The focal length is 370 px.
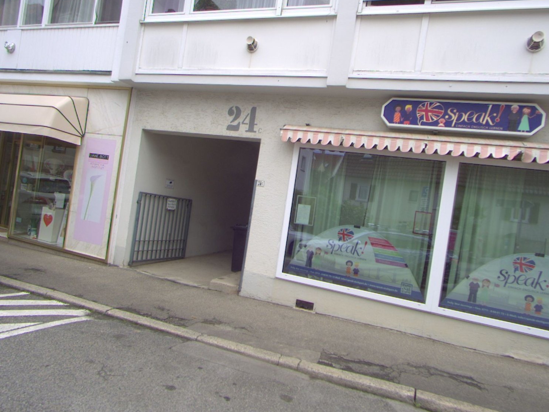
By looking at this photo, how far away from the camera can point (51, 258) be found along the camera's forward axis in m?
7.27

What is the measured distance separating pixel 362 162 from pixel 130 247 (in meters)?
4.69

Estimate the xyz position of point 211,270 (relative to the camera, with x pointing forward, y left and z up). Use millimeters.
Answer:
(8083, 1378, -1365)

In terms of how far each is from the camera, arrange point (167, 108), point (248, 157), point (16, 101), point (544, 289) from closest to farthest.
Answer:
point (544, 289) < point (167, 108) < point (16, 101) < point (248, 157)

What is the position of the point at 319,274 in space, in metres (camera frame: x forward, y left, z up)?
(5.85, -0.72, -1.07)

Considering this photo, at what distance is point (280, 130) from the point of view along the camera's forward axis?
613cm

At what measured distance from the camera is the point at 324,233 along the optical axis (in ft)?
19.1

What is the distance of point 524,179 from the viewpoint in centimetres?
494

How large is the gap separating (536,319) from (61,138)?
8.30 m

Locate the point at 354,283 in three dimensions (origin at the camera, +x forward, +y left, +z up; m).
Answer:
(5.59, -1.24, -1.15)

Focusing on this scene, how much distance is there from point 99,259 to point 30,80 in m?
4.07

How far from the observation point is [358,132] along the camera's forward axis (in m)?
5.46

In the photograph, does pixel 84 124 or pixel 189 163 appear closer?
pixel 84 124

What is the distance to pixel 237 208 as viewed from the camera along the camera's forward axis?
11.2 metres

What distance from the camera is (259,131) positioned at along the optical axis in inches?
246

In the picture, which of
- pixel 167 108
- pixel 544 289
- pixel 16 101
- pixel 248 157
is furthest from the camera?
pixel 248 157

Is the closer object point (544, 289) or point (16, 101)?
point (544, 289)

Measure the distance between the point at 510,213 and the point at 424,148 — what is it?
4.84ft

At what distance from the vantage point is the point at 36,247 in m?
7.86

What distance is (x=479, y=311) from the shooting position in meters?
4.89

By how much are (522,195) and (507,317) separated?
162 cm

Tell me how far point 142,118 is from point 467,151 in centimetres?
569

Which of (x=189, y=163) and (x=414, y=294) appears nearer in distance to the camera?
(x=414, y=294)
